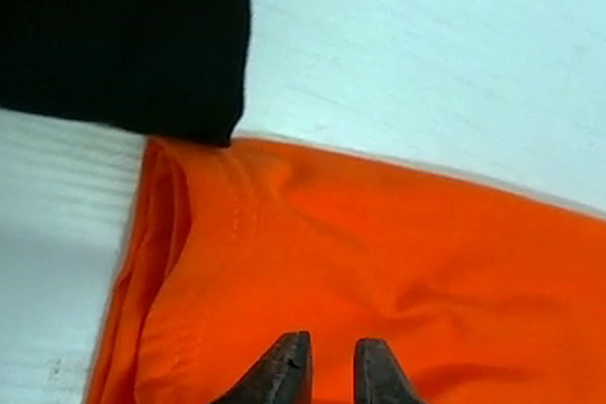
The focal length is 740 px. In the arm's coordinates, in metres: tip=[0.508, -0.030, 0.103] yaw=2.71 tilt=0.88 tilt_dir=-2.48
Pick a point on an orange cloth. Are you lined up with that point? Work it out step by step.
Orange cloth: at (569, 337)
Going straight down, the gripper lands at: (215, 298)
Gap right in the image ≈ 0.138 m
Gap up in the image ≈ -0.025 m
Image right, in the arm's axes = (cos(yaw), sin(yaw)) = (cos(2.71), sin(2.71)) = (-0.908, 0.418)
Image up, in the arm's axes = (-sin(yaw), cos(yaw)) = (-0.418, -0.908)
Move = gap right * image right + gap up * image up = 0.138 * (-0.908, 0.418) + (-0.025) * (-0.418, -0.908) = (-0.115, 0.080) m
New position = tip + move = (0.508, -0.030) + (-0.115, 0.080) = (0.393, 0.050) m
Distance to move = sqrt((-0.115)^2 + 0.080^2) = 0.140 m
Lined up (within 0.02 m)? 0.140 >= 0.02, so no
